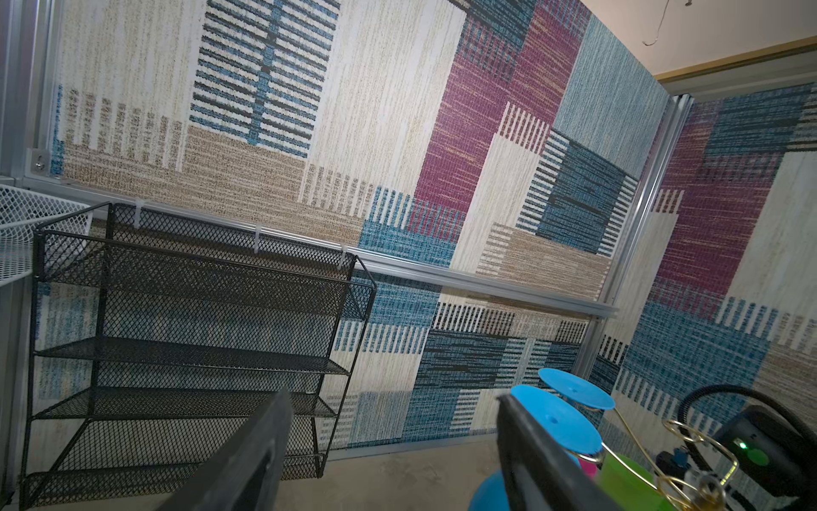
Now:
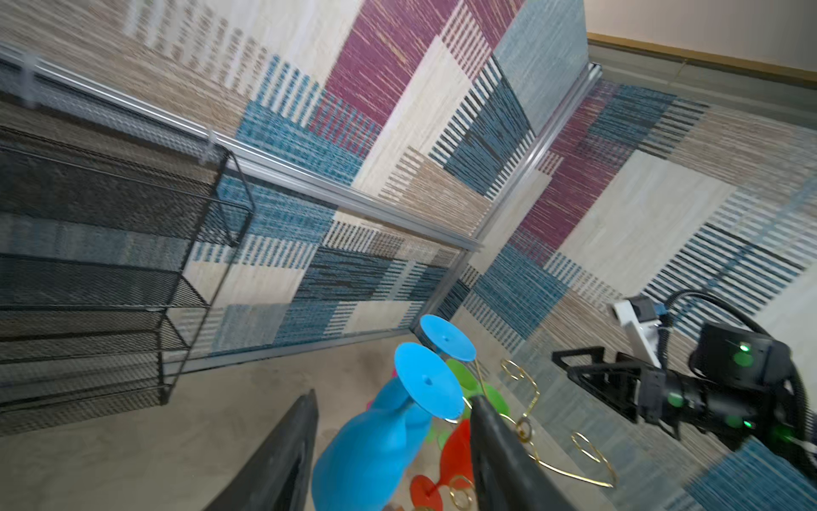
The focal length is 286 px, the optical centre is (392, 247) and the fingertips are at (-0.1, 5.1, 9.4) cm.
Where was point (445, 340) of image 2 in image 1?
[573, 391]
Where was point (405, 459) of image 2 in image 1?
out of view
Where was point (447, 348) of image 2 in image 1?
[577, 398]
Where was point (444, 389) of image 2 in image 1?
[571, 428]
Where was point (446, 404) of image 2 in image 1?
[575, 439]
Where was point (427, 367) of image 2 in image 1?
[550, 407]
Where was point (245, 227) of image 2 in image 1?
[369, 310]
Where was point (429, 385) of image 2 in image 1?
[555, 423]
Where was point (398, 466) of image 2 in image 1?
out of view
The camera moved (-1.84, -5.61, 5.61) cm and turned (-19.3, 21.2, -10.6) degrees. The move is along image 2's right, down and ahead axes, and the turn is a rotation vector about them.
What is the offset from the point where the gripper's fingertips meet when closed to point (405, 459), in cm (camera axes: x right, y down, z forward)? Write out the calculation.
In image 1: out of view, so can't triangulate
Depth ≈ 27.5 cm
Right of the camera ≈ 1.3 cm
Down from the camera ≈ 19.1 cm
Offset = (right, down, depth) - fingertips = (1.3, 19.1, 27.5) - (-0.1, 5.1, 9.4) = (1.4, 14.0, 18.1) cm
Between the fingers? no
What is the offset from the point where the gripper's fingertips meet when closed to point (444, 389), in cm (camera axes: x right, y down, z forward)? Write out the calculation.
In image 1: (571, 428)
Lens distortion: small
With the camera's turn undone = (571, 428) rotated by (19.3, -21.2, 10.6) degrees = (414, 314)
Parallax in y = 314 - 389 = -75 px
Pixels from centre = 314 - 247 = 67 px
Depth = (focal length * move down - pixels from centre * move ahead) / parallax = (286 * (-5.61) - 67 * 5.61) / (-75) = (-1604.46 - 375.87) / (-75) = -1980.33 / (-75) = 26.4 cm
Right of the camera ≈ 4.8 cm
Down from the camera ≈ 12.3 cm
Offset = (right, down, depth) - fingertips = (4.8, 12.3, 26.4) - (-0.1, 5.1, 9.4) = (4.9, 7.2, 17.0) cm
Between the fingers? no
